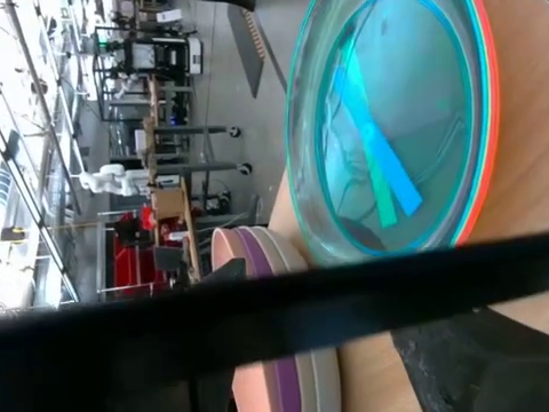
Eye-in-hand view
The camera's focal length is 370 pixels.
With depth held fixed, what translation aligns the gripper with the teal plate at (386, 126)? That's 4.4 cm to the right and 3.0 cm up.
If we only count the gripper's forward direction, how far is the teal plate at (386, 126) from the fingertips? 8.3 cm.
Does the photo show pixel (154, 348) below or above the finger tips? Pixel (154, 348) appears below the finger tips in the photo.
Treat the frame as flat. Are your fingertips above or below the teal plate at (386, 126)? In the frame, the fingertips are below the teal plate at (386, 126).
